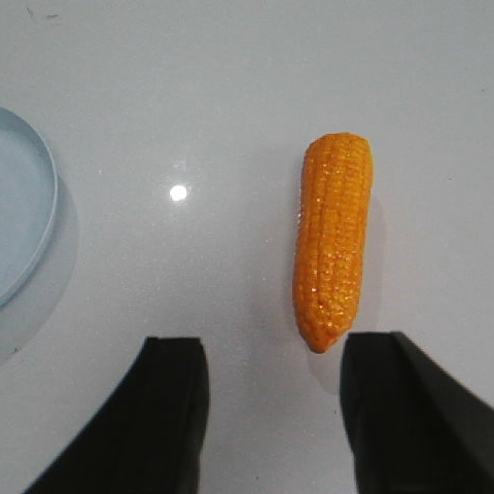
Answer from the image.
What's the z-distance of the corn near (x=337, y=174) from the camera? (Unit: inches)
11.8 in
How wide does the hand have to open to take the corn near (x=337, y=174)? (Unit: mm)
38 mm
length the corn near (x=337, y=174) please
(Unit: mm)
132 mm
